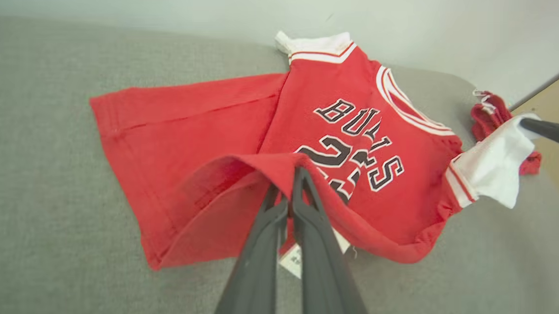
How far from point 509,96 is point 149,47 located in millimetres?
1462

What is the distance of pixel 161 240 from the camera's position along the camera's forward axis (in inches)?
6.38

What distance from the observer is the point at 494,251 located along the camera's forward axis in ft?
0.912

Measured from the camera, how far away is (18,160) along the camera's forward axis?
6.37 inches

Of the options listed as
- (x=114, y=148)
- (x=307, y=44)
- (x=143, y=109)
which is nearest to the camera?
(x=114, y=148)

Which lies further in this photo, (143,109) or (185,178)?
(143,109)

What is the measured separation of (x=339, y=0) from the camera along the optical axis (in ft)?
1.501

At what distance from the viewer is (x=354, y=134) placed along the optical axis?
0.897 ft

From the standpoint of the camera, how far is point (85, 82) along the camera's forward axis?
0.208 meters

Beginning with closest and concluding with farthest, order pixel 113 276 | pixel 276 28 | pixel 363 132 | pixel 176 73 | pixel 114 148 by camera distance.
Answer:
pixel 113 276, pixel 114 148, pixel 176 73, pixel 363 132, pixel 276 28

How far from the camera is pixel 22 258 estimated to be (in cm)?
13.8

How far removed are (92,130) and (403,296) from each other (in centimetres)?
29.4

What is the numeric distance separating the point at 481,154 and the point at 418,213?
89 mm

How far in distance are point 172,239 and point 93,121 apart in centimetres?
11.7

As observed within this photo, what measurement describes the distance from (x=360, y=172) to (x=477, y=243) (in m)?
0.176

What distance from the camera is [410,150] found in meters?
0.297

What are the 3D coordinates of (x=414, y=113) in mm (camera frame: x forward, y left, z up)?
(347, -199, 65)

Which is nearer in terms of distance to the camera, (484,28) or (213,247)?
(213,247)

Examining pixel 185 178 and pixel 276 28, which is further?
pixel 276 28

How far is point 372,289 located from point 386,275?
0.020 meters

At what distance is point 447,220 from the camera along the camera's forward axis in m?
0.269

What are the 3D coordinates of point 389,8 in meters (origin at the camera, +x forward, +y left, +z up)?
(0.502, -0.239, 0.325)

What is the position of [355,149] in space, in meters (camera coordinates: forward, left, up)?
(0.260, -0.083, 0.008)
